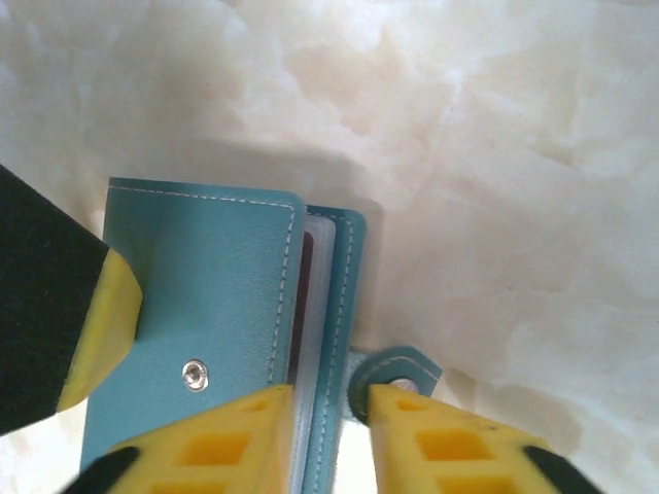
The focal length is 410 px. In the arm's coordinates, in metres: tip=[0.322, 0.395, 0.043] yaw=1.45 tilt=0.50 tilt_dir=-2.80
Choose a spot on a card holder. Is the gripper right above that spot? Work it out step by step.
Card holder: pixel (206, 288)
Going straight down, the gripper lands at: (350, 374)
Offset right in the picture: about -0.037 m
Offset up in the picture: about 0.025 m
Picture right, in the arm's axes = (cos(yaw), sin(yaw)) = (cos(1.45), sin(1.45)) = (0.121, 0.993)
Picture up, in the arm's axes = (-sin(yaw), cos(yaw)) = (-0.993, 0.121)
Move = offset right * picture right + offset up * picture up = -0.037 * (0.121, 0.993) + 0.025 * (-0.993, 0.121) = (-0.029, -0.034) m
Goal = tip + move = (0.322, 0.395) + (-0.029, -0.034) = (0.293, 0.361) m
Distance to move = sqrt((-0.029)^2 + (-0.034)^2) = 0.045 m
Lined up (within 0.02 m)? 0.045 >= 0.02, so no
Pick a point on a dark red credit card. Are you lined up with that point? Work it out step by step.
Dark red credit card: pixel (303, 300)
Going straight down, the gripper lands at: (350, 374)
Offset right in the picture: about -0.012 m
Offset up in the picture: about 0.022 m
Picture right, in the arm's axes = (cos(yaw), sin(yaw)) = (cos(1.45), sin(1.45)) = (0.121, 0.993)
Picture up, in the arm's axes = (-sin(yaw), cos(yaw)) = (-0.993, 0.121)
Move = offset right * picture right + offset up * picture up = -0.012 * (0.121, 0.993) + 0.022 * (-0.993, 0.121) = (-0.023, -0.009) m
Goal = tip + move = (0.322, 0.395) + (-0.023, -0.009) = (0.299, 0.386) m
Distance to move = sqrt((-0.023)^2 + (-0.009)^2) = 0.025 m
Lined up (within 0.02 m)? 0.025 >= 0.02, so no
